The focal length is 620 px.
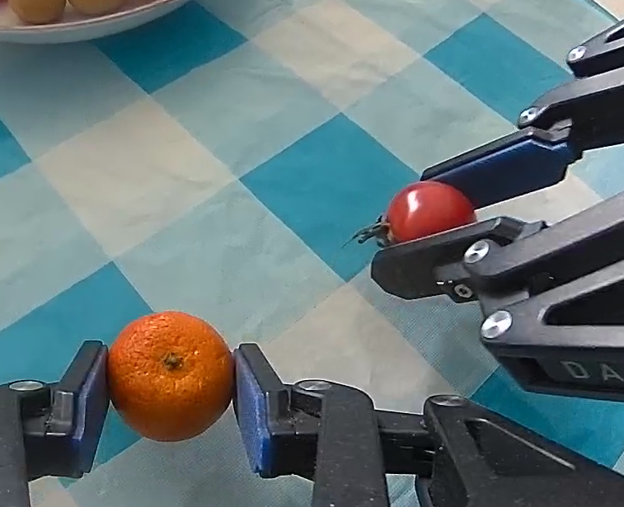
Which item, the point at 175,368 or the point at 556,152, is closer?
the point at 175,368

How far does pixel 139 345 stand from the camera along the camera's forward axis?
13.6 cm

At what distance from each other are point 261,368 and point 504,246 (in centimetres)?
6.2

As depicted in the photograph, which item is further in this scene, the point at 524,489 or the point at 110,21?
the point at 110,21

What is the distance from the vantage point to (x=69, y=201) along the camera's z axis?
0.655ft

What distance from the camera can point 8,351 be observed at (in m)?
0.168

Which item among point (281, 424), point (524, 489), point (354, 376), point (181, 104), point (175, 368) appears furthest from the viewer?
point (181, 104)

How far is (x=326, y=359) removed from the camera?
0.605 ft

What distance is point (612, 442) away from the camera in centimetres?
18.2

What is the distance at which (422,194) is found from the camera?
0.177m

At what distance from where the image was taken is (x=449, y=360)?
19.0 centimetres

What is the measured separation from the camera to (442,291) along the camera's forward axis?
0.162 metres

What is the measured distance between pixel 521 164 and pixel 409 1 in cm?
14.8

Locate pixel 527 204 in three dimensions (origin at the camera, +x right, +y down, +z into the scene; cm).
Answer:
(8.4, -1.8, 22.7)

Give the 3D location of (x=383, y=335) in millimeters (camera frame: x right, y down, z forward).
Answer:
(23, 25, 192)

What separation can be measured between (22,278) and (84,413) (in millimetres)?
96

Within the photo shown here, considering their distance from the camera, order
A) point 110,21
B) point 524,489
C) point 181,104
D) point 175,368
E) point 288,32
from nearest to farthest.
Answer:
1. point 524,489
2. point 175,368
3. point 110,21
4. point 181,104
5. point 288,32

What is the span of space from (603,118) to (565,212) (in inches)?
3.13

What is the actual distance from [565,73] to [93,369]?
0.803 ft

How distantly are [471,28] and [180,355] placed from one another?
21.7cm

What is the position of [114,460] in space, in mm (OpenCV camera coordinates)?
(-53, 58, 158)

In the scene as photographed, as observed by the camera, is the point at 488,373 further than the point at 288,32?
No

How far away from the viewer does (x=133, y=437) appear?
16.3cm
